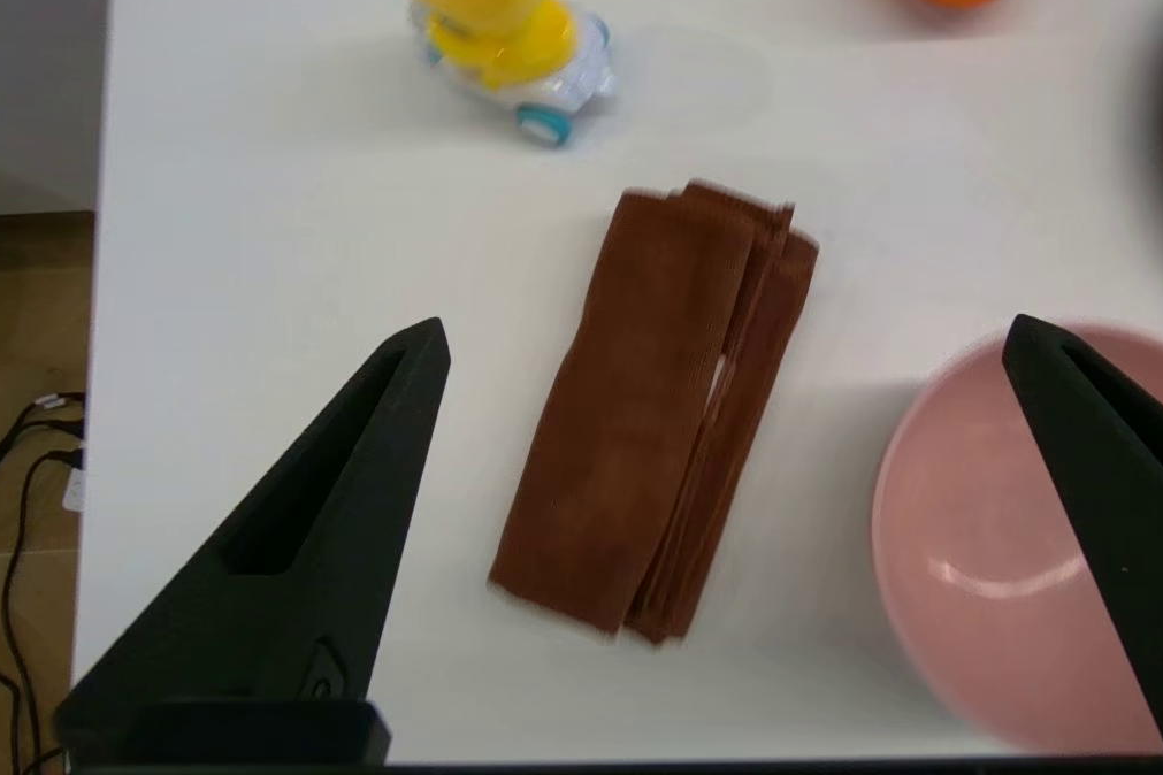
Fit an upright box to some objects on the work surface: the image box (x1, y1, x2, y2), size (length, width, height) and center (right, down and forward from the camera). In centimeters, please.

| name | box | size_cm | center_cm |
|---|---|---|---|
| brown folded cloth | [490, 184, 816, 642] | [17.6, 8.3, 4.8] | [3.1, 0.6, 30.3] |

